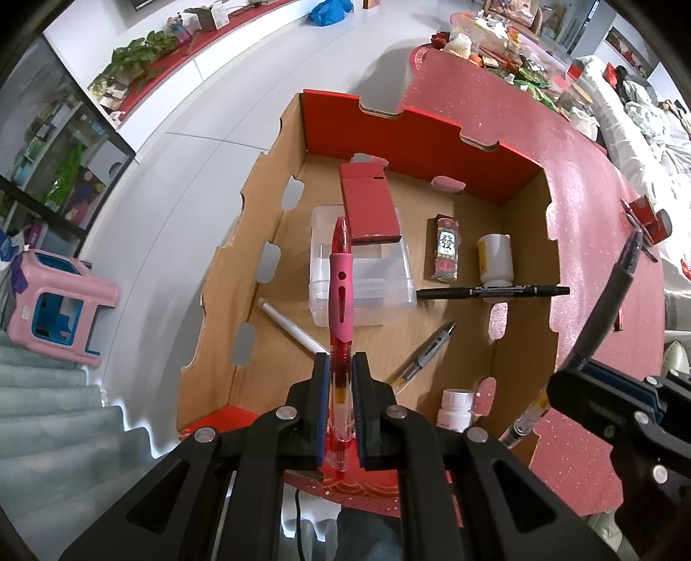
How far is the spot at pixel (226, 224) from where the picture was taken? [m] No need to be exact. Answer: about 0.85 metres
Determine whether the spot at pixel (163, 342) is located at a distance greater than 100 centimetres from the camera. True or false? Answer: false
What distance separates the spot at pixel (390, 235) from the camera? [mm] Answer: about 167 millimetres
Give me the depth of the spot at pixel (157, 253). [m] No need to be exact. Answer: about 0.83 metres
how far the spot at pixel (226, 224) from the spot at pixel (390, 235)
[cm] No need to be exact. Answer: about 83 centimetres
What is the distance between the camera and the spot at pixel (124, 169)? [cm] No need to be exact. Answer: about 84 centimetres
